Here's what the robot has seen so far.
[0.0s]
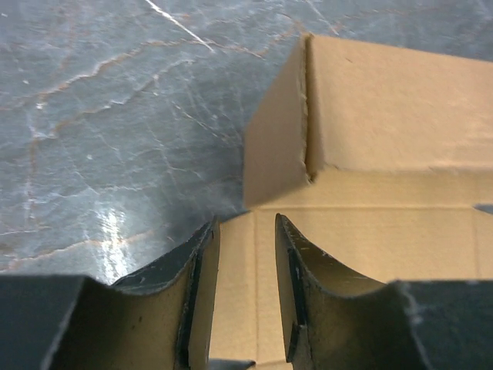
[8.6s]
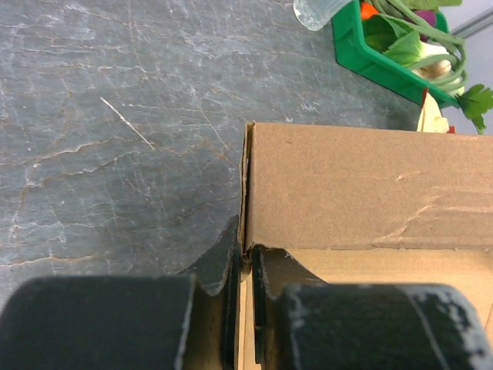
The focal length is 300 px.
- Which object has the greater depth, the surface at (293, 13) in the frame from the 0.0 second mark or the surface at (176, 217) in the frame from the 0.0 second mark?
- I think the surface at (293, 13) in the frame from the 0.0 second mark.
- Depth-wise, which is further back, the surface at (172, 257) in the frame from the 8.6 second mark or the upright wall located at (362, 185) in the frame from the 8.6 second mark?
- The surface at (172, 257) in the frame from the 8.6 second mark is farther.
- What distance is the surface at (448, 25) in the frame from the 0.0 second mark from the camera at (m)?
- About 0.235 meters.
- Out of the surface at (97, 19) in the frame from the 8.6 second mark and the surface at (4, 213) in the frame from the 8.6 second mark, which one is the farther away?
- The surface at (97, 19) in the frame from the 8.6 second mark, it's more distant.
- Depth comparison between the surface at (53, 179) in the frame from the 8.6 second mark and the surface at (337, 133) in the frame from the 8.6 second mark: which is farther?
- The surface at (53, 179) in the frame from the 8.6 second mark is further.
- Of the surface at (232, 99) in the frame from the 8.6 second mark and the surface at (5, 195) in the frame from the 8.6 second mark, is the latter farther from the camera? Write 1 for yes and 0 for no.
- 0
